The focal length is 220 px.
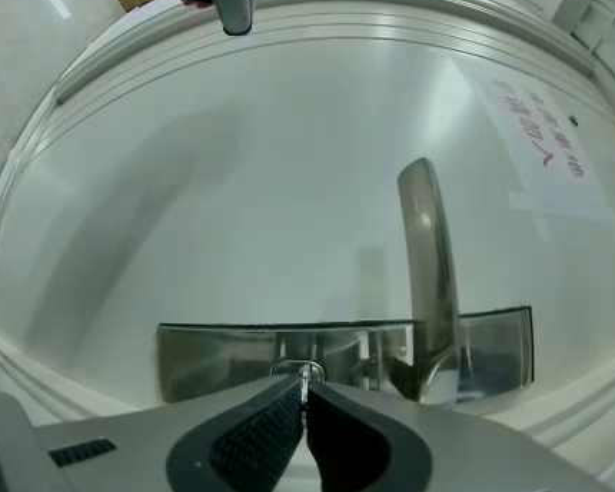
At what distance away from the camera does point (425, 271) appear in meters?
0.10

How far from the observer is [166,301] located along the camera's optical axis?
0.17 metres

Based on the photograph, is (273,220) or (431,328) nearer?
(431,328)

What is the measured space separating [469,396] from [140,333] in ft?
0.95

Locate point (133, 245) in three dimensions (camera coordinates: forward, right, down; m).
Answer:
(0.199, -0.188, -0.006)

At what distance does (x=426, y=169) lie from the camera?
108mm

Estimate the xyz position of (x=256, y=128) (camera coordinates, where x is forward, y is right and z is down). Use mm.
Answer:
(233, -58, -136)

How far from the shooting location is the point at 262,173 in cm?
20.8

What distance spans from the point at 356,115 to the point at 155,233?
25.1 cm

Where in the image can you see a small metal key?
(305, 374)

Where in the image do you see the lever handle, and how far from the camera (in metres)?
(426, 255), 0.099 metres

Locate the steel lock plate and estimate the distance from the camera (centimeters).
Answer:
(215, 355), 14.9 centimeters

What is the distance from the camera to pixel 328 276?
167 mm

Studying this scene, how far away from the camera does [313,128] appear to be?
22.4 centimetres

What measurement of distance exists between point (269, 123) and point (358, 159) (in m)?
0.11

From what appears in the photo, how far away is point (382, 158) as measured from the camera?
201 mm

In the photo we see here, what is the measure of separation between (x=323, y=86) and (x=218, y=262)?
250 millimetres

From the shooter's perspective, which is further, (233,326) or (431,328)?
(233,326)

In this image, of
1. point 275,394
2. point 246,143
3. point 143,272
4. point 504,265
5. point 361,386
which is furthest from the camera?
point 246,143

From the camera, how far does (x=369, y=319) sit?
0.15 meters
